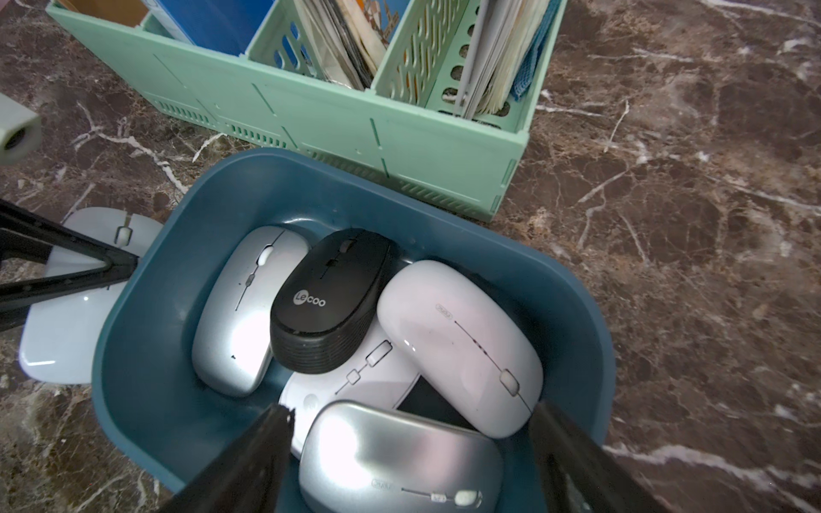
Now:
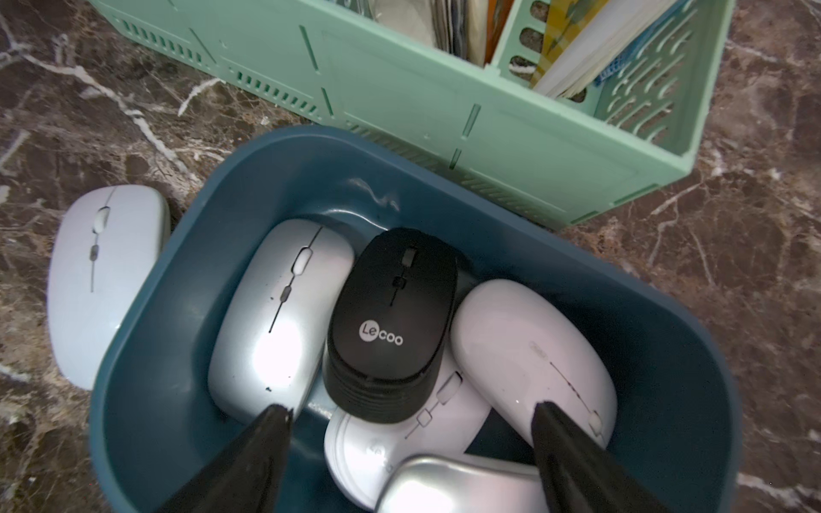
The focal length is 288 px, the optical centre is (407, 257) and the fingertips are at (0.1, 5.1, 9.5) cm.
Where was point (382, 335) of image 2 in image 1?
[310, 299]
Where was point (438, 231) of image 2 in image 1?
[378, 228]
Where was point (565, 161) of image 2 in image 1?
[450, 153]
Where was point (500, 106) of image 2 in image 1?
[384, 116]
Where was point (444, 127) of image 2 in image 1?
[364, 141]
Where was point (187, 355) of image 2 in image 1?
[177, 335]
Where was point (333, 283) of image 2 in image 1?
[288, 271]
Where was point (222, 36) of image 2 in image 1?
[214, 100]
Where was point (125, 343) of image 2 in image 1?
[117, 315]
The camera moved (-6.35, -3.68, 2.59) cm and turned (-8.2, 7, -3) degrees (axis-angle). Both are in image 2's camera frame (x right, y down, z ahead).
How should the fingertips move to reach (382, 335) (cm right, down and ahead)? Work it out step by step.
Match in image 1: (310, 299)
Lens distortion: small
Corrected for the turn = (310, 299) rotated by (8.2, -7, 3) degrees = (269, 252)
Shift in x = 269 - 382 = -113 px
Pixels from centre = 269 - 407 = -138 px
Depth = (focal length · move right - pixels from centre · move ahead) / shift = (288 · (-6.35) - (-138) · 2.59) / (-113) = (-1828.8 - (-357.42)) / (-113) = -1471.38 / (-113) = 13.0 cm
Right of the camera ≈ -1.1 cm
Down from the camera ≈ 3.3 cm
From the fingertips = (right, down, depth) - fingertips = (-1.1, 3.3, 13.0) - (0.1, 5.1, 9.5) = (-1.2, -1.8, 3.5) cm
If I closed now, would that point be between the fingertips? no
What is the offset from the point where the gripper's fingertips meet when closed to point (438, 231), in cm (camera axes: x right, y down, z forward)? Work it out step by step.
Match in image 1: (378, 228)
Lens distortion: small
Corrected for the turn = (378, 228) rotated by (8.2, -7, 3) degrees = (343, 182)
Shift in x = 343 - 438 = -95 px
Pixels from centre = 343 - 407 = -64 px
Depth = (focal length · move right - pixels from centre · move ahead) / shift = (288 · (-6.35) - (-64) · 2.59) / (-95) = (-1828.8 - (-165.76)) / (-95) = -1663.04 / (-95) = 17.5 cm
Right of the camera = (x - centre x) · depth / focal length = (438 - 407) · 17.5 / 288 = 1.9 cm
Down from the camera = (y - centre y) · depth / focal length = (231 - 257) · 17.5 / 288 = -1.6 cm
From the fingertips = (right, down, depth) - fingertips = (1.9, -1.6, 17.5) - (0.1, 5.1, 9.5) = (1.8, -6.7, 8.0) cm
If I closed now, would that point be between the fingertips? no
